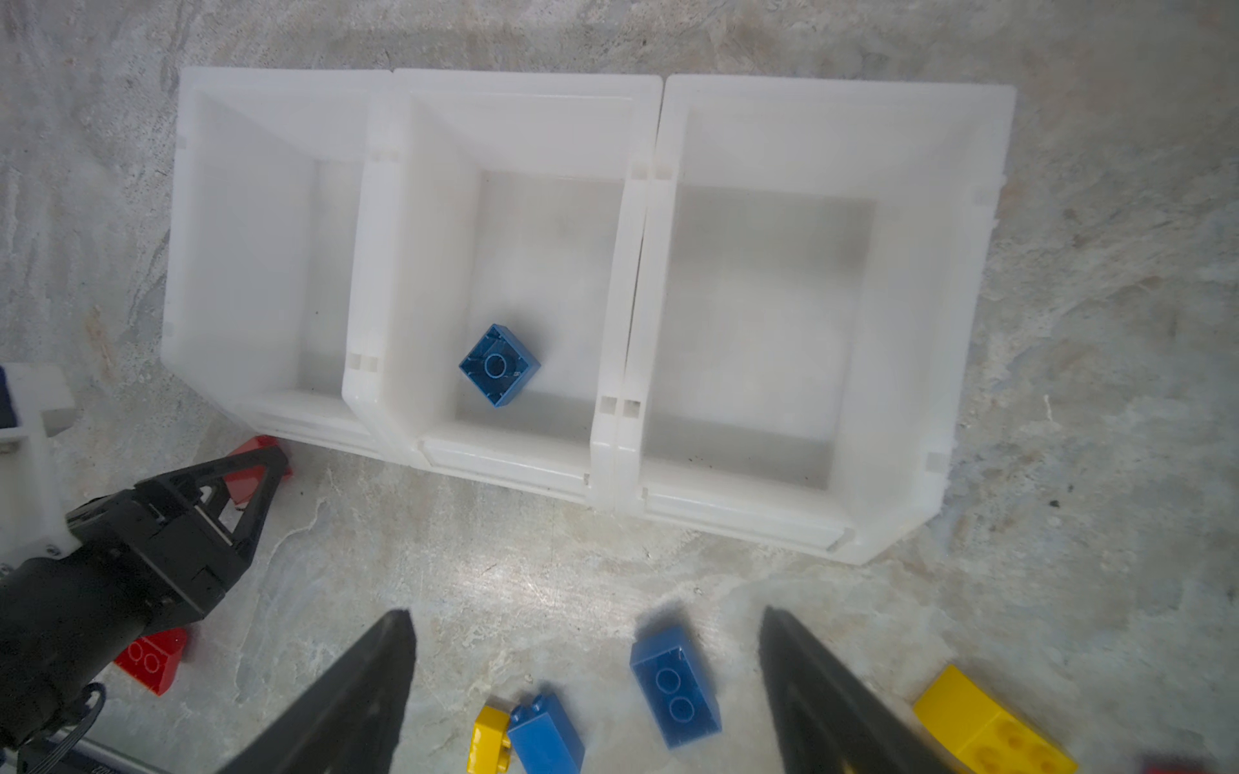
Sweeping across the picture rightward, which of the blue lego located at column 664, row 662 or the red sloped lego located at column 148, row 659 gets touched first?
A. the blue lego
B. the red sloped lego
B.
In image coordinates where x increases rightward, what sign, negative or positive, does the horizontal displacement from the small yellow lego brick located at column 996, row 745 to the red sloped lego located at column 148, row 659 have?
A. positive
B. negative
B.
If a sensor reports each object's distance from the lens in meters, which reading would be lower, the small yellow lego brick located at column 996, row 745 or the red sloped lego located at column 148, row 659?
A. the small yellow lego brick
B. the red sloped lego
A.
Is this statement false or true: the small yellow lego brick located at column 996, row 745 is not to the right of the blue lego located at column 664, row 662?
A. false
B. true
A.
